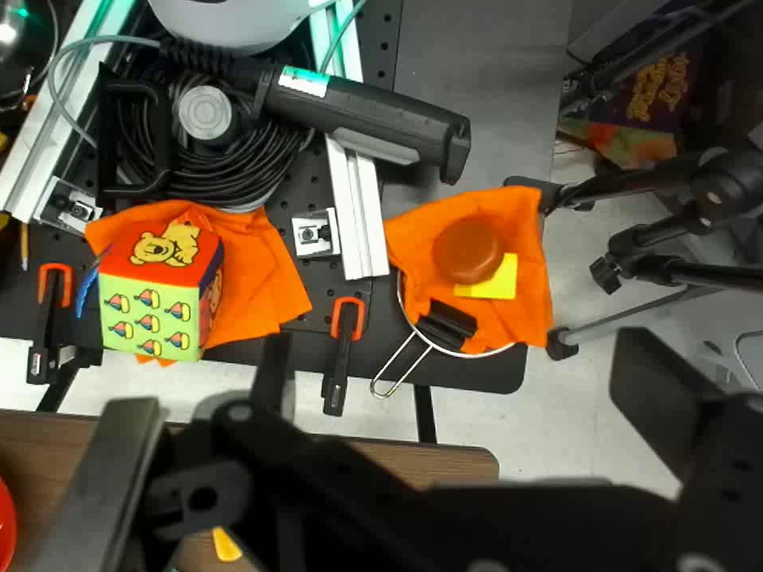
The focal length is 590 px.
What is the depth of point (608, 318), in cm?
119.6
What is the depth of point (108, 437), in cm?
10.4
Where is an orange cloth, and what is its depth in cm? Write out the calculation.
Position in the image: (516, 321)
Edge pixels: (461, 194), (476, 353)
Size in the image = sqrt((476 - 461)**2 + (353 - 194)**2) = 160 px
Physical size ~ 14.7 cm
Depth = focal length * physical size / size in the image = 590 * 14.7 / 160 = 54.2 cm
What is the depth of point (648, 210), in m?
1.25
